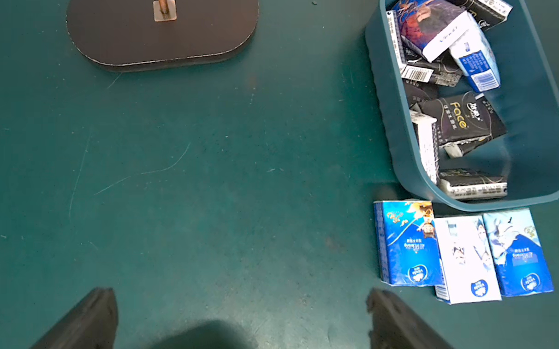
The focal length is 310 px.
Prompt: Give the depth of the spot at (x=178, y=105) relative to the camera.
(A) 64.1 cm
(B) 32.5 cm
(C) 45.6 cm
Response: (B)

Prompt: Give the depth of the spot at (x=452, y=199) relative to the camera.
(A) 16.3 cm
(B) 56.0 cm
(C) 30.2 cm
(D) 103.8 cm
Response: (C)

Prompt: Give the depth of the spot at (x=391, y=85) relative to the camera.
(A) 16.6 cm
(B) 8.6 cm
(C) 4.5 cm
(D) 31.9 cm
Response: (D)

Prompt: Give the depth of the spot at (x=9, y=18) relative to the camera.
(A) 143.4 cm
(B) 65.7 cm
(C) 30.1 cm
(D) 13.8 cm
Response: (C)

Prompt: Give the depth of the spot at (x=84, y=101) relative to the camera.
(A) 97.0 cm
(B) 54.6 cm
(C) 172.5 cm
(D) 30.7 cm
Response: (D)

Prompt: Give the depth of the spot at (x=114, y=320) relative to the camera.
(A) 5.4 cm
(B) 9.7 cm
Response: (B)

